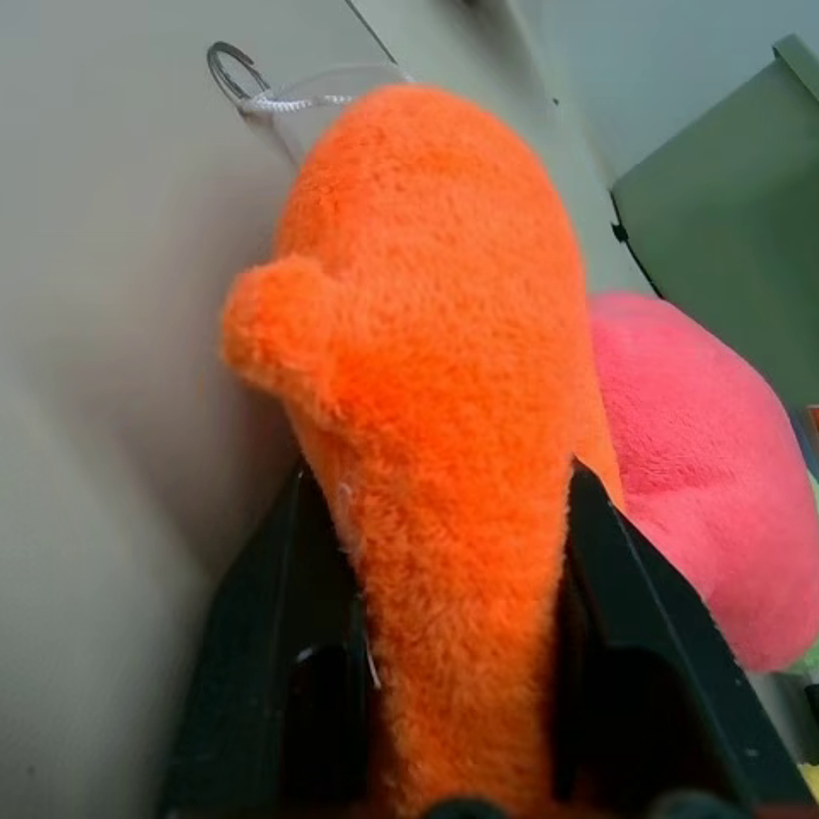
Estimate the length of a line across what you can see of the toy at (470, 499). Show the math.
True size: about 7.1 cm
Edges: (338, 121), (548, 720)
Size in pixels = sqrt((548 - 338)^2 + (720 - 121)^2) = 635 px
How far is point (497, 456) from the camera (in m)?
0.06
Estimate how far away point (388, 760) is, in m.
0.06
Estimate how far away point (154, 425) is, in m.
0.08
